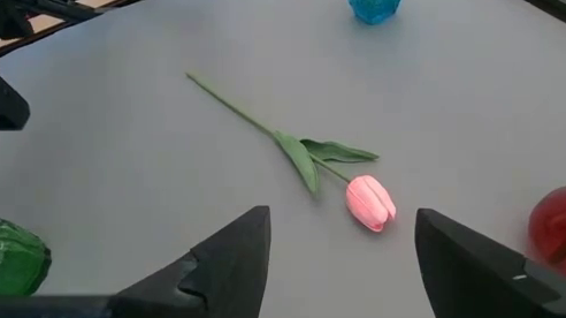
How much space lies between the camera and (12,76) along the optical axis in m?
0.602

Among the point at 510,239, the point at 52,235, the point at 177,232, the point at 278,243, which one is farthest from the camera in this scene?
the point at 52,235

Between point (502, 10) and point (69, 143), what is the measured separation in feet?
1.791

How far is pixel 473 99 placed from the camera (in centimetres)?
35.7

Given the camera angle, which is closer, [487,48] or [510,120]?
[510,120]

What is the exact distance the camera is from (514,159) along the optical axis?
308mm

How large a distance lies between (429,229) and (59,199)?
42.7cm

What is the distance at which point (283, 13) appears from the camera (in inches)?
20.75

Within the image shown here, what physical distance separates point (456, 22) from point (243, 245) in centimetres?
45.2

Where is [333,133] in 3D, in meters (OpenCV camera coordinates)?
(0.051, -0.026, 0.377)

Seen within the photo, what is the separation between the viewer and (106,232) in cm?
37.4

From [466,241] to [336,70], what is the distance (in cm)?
37.2

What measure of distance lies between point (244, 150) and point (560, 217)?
280 mm

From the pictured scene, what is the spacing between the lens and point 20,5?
36.9 centimetres

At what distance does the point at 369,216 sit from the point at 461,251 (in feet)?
0.708

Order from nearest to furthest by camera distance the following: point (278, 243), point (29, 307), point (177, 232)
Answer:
point (29, 307) < point (278, 243) < point (177, 232)

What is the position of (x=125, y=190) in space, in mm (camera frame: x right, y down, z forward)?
(-163, 33, 400)

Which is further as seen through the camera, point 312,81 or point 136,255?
point 312,81

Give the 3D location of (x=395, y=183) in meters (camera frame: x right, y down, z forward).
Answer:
(0.100, 0.022, 0.324)

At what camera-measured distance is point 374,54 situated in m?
0.431

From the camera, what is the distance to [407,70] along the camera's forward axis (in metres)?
0.403

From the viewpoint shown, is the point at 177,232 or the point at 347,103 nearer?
the point at 177,232

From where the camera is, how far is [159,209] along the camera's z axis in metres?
0.374
